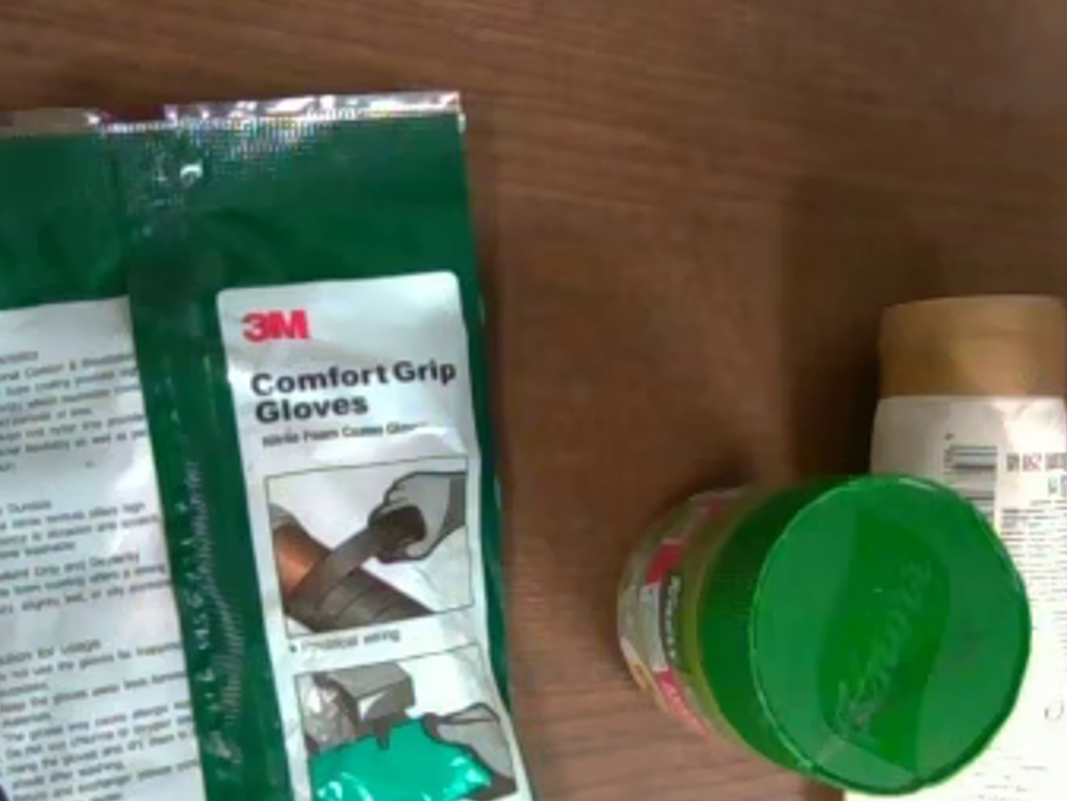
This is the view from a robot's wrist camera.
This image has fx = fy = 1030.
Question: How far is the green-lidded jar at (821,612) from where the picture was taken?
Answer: Approximately 8.1 in.

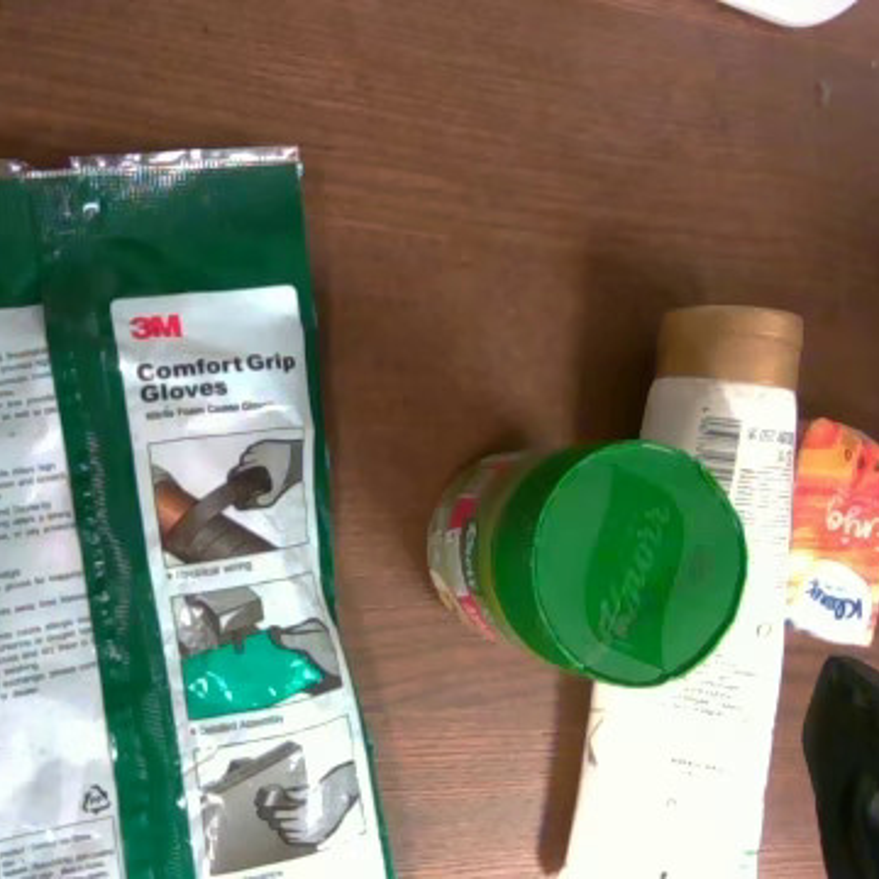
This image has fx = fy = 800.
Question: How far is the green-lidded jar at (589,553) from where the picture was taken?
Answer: Approximately 8.2 in.

